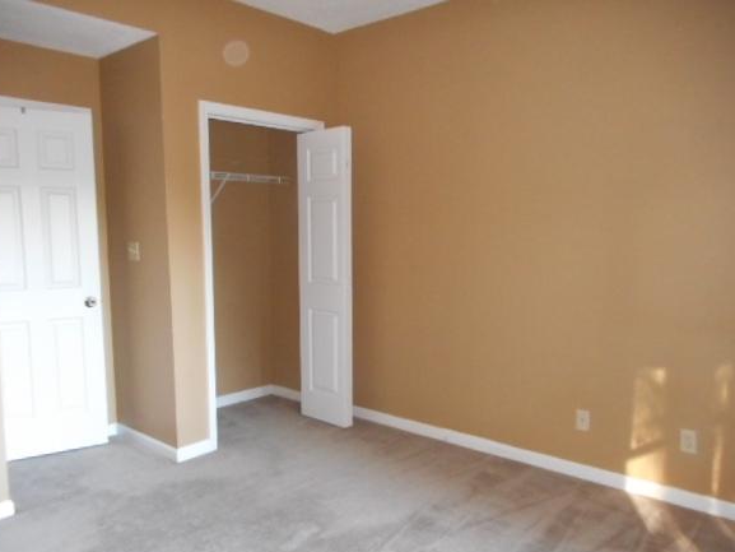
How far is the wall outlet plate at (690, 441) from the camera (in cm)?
286.5
